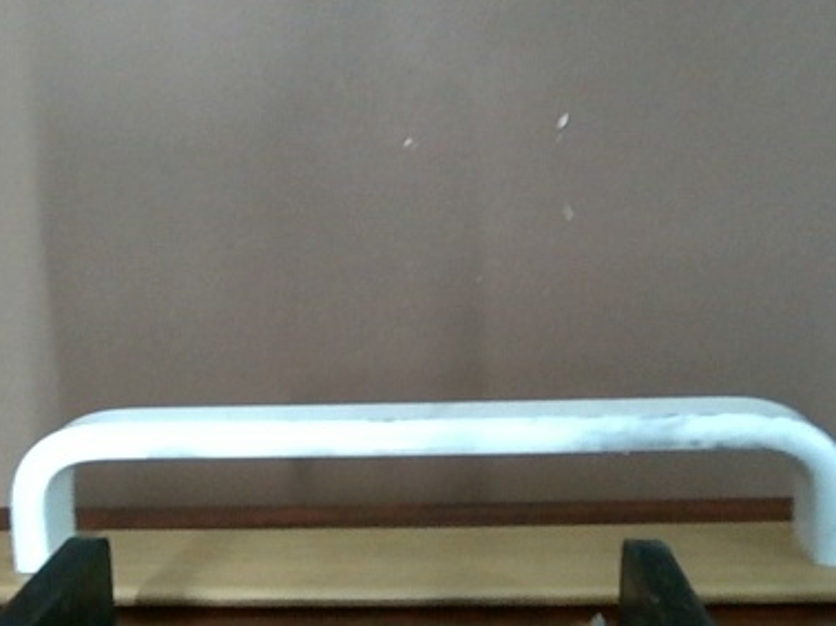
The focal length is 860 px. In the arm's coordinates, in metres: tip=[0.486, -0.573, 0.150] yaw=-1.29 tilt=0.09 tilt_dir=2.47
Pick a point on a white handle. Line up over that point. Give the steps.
White handle: at (434, 432)
Going straight down, the gripper lands at: (420, 369)
Offset right in the picture ≈ 0.010 m
Offset up in the picture ≈ 0.015 m (measured parallel to the ground, though from here the point appears below the landing spot)
Picture right, in the arm's axes = (cos(yaw), sin(yaw)) = (cos(-1.29), sin(-1.29)) = (0.277, -0.961)
Picture up, in the arm's axes = (-sin(yaw), cos(yaw)) = (0.961, 0.277)
Move = offset right · picture right + offset up · picture up = 0.010 · (0.277, -0.961) + 0.015 · (0.961, 0.277) = (0.017, -0.005) m
Goal = tip + move = (0.486, -0.573) + (0.017, -0.005) = (0.503, -0.578) m
Distance to move = √(0.017² + (-0.005)²) = 0.018 m
Lined up already (within 0.02 m)? 0.018 < 0.02, so yes
